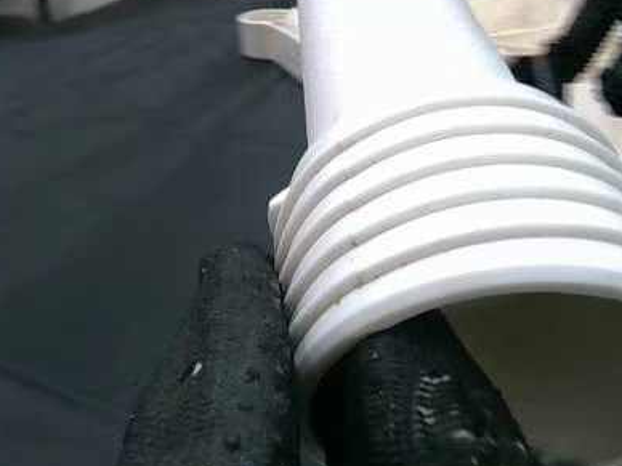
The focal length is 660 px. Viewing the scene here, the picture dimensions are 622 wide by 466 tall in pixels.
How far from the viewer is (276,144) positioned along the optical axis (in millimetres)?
434

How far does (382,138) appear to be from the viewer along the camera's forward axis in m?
0.076

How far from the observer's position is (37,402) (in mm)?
243

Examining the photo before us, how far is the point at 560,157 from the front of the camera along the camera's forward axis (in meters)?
0.075

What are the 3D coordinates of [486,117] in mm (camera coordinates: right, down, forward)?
(20, -13, 76)

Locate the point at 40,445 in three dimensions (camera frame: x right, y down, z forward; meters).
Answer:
(-0.096, 0.076, 0.227)

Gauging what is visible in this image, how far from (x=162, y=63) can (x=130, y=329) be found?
0.379 m

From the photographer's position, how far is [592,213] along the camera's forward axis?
0.231 ft

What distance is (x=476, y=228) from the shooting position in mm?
65

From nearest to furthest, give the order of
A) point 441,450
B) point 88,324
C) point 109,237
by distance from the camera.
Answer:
point 441,450, point 88,324, point 109,237

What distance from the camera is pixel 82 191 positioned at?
14.99 inches

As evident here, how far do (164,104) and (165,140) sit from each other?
70mm

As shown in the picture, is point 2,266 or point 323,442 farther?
point 2,266

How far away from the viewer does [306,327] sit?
0.071 metres

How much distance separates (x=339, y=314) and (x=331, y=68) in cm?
6.5

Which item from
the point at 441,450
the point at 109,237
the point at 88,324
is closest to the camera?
the point at 441,450

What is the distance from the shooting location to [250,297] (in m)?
0.073

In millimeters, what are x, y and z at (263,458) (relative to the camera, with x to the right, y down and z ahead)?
(-4, 19, 57)

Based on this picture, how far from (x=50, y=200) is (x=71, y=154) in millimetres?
64

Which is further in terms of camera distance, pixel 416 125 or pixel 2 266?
pixel 2 266

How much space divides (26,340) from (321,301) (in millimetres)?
241

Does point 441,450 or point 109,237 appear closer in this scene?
point 441,450
